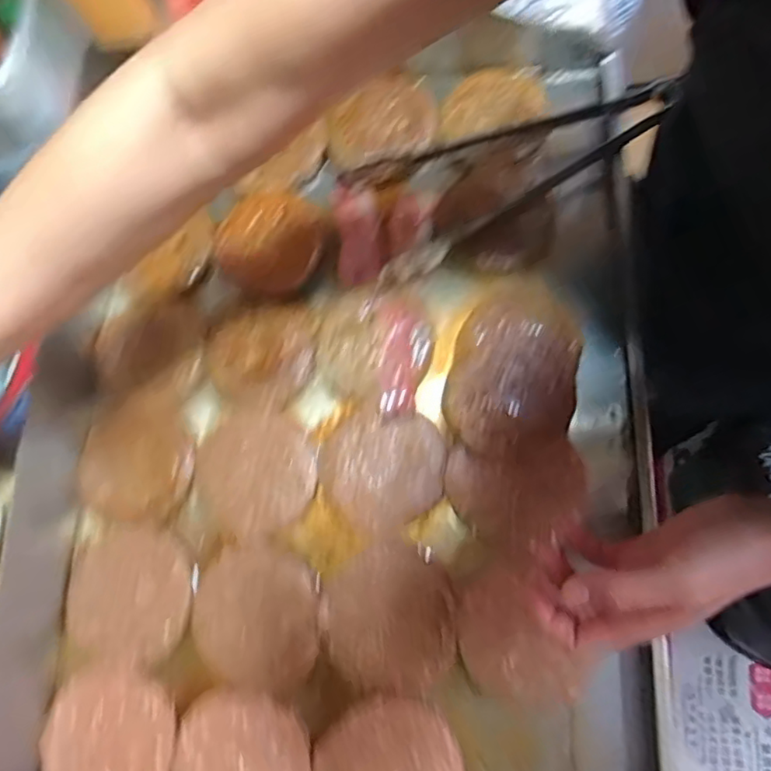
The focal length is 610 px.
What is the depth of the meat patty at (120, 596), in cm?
49.7
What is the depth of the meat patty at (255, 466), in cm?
50.9
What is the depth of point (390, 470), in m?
0.478
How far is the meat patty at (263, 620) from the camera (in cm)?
47.5
